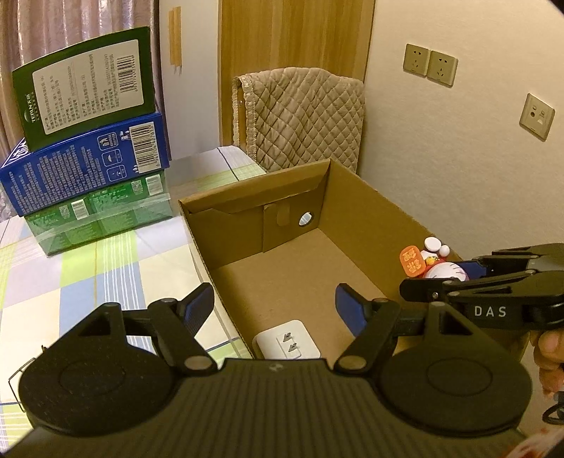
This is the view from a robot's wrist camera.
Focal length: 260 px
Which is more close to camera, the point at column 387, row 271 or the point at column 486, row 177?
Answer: The point at column 387, row 271 is the nearer one.
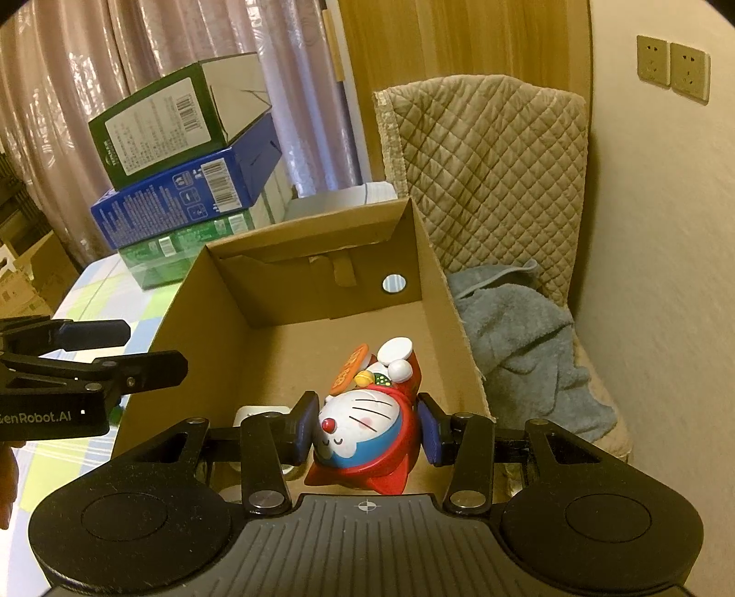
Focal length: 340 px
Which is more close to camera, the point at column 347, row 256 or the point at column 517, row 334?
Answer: The point at column 347, row 256 is the nearer one.
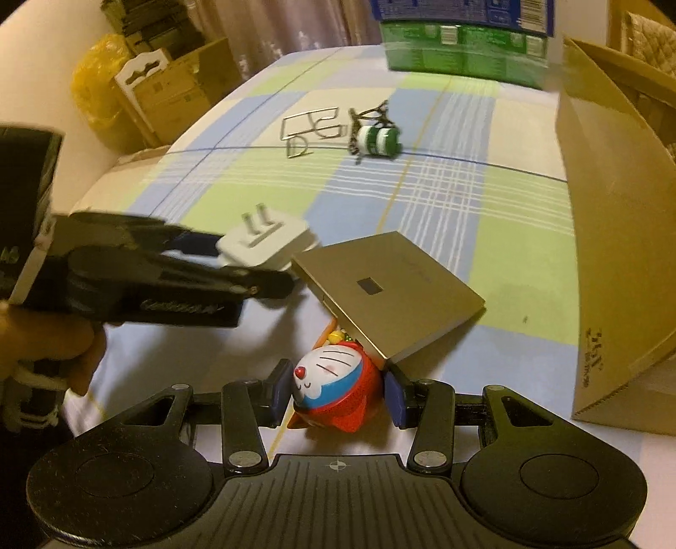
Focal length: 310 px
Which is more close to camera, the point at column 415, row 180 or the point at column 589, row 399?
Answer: The point at column 589, row 399 is the nearer one.
